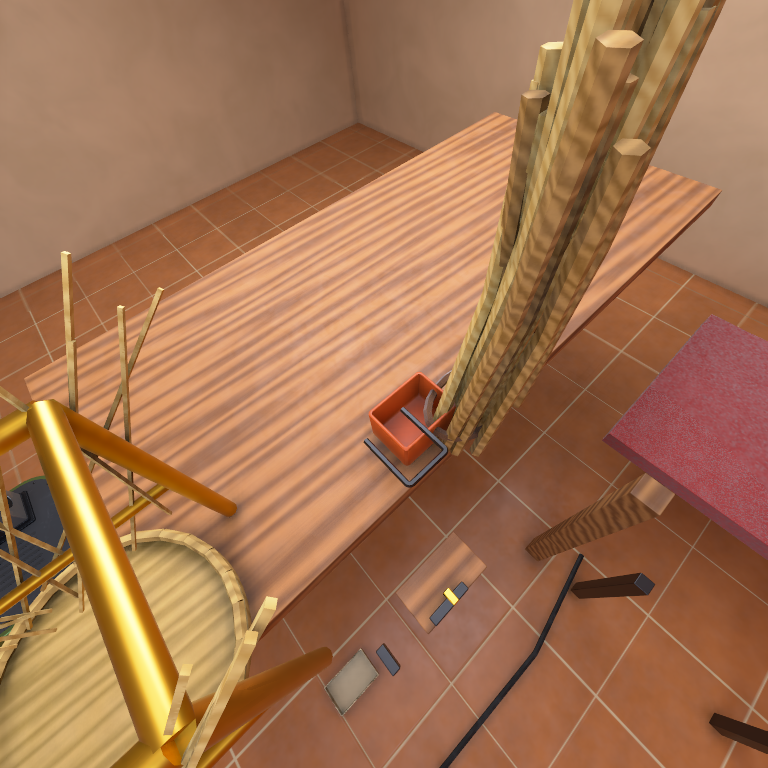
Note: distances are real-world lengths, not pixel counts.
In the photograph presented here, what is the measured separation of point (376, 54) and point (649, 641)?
11.805 feet

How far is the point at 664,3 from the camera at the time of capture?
26.4 centimetres

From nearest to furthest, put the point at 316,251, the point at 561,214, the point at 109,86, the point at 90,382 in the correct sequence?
the point at 561,214, the point at 90,382, the point at 316,251, the point at 109,86

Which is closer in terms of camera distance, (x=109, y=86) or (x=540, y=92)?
(x=540, y=92)

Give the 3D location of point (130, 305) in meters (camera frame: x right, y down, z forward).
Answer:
(-1.498, -0.464, 2.122)

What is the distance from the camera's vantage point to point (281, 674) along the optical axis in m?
0.328

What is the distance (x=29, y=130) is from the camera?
1909 millimetres

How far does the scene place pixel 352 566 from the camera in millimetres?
1299

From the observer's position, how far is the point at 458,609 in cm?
120.6

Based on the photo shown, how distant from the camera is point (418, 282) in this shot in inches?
35.66

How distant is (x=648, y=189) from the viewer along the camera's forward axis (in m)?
1.034

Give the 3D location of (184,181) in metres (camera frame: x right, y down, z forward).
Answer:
(-1.407, -1.428, 2.531)

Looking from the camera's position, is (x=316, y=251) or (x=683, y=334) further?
(x=683, y=334)

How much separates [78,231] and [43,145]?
477 mm

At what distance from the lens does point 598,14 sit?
0.226 meters

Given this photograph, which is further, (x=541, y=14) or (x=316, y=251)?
(x=541, y=14)

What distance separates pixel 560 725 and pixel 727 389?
108.8cm

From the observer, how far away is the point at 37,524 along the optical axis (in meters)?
1.207

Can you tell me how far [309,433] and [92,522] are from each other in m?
0.458

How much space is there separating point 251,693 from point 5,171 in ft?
9.565

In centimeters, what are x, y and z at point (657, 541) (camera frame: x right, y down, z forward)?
(96.5, 55.6, 126.7)

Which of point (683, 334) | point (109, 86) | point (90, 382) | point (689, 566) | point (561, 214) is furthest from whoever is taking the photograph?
point (109, 86)

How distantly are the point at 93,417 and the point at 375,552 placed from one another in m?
0.975
